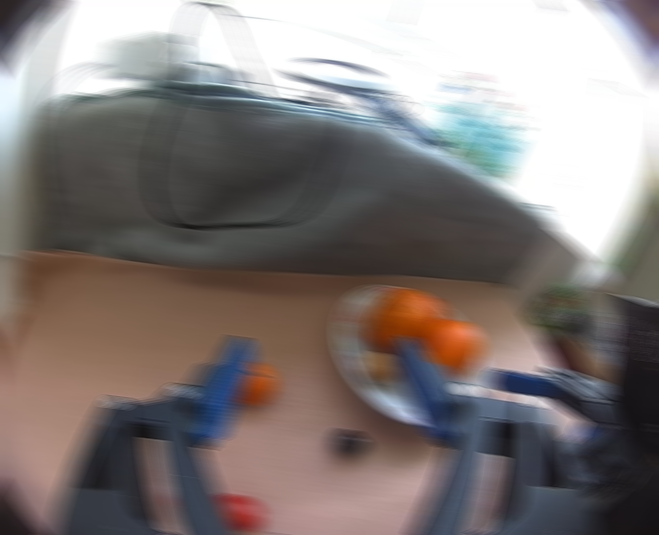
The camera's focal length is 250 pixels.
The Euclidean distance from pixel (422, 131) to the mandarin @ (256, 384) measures three hundred forty-seven millimetres.
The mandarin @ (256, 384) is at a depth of one hundred seventy-three millimetres.
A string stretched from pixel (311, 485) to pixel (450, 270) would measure three hundred sixty millimetres.
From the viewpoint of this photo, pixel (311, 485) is one hundred forty-two millimetres away.
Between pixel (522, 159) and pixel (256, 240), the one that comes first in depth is pixel (256, 240).
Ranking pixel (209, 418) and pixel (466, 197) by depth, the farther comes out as pixel (466, 197).
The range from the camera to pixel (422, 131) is two hundred eighty-three millimetres.
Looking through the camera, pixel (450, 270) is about three hundred seventy-seven millimetres away.
